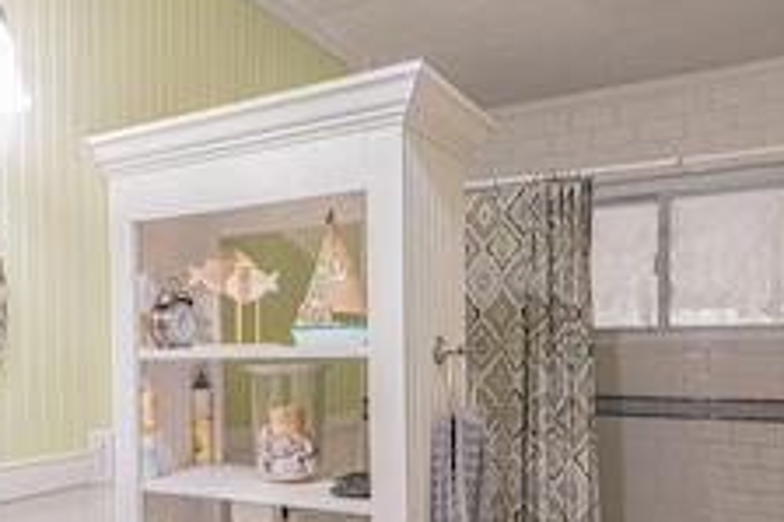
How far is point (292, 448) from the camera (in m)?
1.600
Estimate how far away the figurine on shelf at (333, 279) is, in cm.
153.0
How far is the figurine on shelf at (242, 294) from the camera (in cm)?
177.1
